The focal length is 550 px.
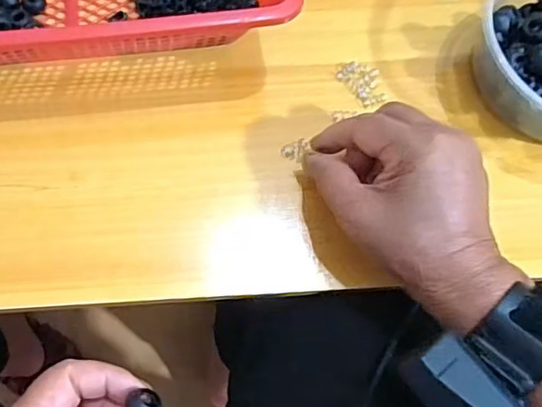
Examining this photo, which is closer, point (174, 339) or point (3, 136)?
point (3, 136)

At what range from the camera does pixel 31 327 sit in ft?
2.438

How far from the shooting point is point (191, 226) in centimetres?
36.0

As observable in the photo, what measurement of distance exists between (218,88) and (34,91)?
13.2 cm

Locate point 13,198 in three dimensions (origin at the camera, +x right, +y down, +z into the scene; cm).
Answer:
(-17.1, -0.4, 34.0)

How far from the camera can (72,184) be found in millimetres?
352

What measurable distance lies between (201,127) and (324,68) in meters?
0.102

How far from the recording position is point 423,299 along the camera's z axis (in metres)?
0.322

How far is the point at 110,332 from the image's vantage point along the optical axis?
782mm

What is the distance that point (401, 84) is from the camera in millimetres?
418

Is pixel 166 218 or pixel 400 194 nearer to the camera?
pixel 400 194

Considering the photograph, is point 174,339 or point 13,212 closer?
point 13,212

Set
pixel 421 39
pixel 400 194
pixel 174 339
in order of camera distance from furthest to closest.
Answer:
pixel 174 339 → pixel 421 39 → pixel 400 194

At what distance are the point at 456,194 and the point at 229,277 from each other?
0.458ft

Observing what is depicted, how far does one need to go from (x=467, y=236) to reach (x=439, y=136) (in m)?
0.056

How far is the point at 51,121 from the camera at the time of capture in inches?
14.30

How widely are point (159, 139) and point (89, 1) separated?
0.127m

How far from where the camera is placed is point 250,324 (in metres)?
0.400

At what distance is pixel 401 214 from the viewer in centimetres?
31.5

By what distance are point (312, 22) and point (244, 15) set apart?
0.297 feet

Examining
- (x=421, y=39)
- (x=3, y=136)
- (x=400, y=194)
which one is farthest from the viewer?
(x=421, y=39)

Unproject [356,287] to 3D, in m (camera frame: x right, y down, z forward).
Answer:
(0.049, 0.052, 0.360)

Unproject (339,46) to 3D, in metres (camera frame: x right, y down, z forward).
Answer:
(0.046, -0.116, 0.420)
